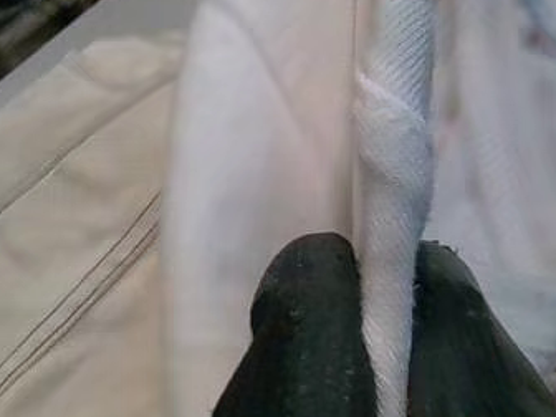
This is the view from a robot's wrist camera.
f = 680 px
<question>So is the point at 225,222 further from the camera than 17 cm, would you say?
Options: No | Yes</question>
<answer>No</answer>
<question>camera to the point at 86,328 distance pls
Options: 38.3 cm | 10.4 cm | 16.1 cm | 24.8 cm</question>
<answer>24.8 cm</answer>
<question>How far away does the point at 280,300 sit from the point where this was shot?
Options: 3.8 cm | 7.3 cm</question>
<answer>7.3 cm</answer>
